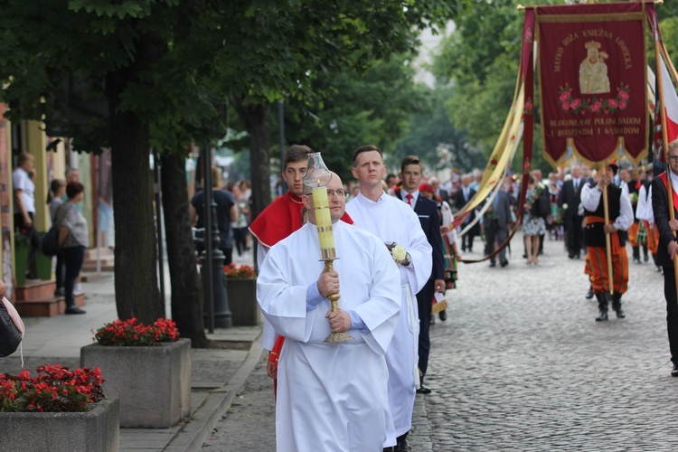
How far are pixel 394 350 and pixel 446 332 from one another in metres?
6.90

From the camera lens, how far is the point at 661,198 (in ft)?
33.8

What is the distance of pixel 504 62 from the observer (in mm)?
46531

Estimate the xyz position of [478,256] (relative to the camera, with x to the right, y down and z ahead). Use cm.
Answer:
(357, 77, 3022)

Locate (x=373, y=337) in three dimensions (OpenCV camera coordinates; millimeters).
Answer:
(165, 528, 5598)

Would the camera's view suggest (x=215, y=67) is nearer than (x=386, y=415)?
No

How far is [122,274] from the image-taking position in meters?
10.1

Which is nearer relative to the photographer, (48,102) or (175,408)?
(175,408)

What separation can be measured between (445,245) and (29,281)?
20.7ft

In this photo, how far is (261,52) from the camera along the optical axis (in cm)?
953

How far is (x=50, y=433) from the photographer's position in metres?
5.85

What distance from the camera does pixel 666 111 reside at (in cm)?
1139

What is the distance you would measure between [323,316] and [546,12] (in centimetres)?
885

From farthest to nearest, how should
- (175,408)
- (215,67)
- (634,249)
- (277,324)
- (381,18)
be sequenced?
(634,249)
(381,18)
(215,67)
(175,408)
(277,324)

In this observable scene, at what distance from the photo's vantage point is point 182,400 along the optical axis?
8656 millimetres

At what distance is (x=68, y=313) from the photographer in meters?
16.9

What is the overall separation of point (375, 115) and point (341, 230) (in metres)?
30.8

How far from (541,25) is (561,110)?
1.03 meters

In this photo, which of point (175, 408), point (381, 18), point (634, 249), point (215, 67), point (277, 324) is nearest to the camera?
point (277, 324)

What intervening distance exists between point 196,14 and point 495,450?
4394mm

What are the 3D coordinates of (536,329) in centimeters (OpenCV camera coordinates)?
(239, 125, 1430)

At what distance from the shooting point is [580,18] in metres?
13.6

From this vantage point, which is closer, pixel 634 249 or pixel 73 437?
pixel 73 437
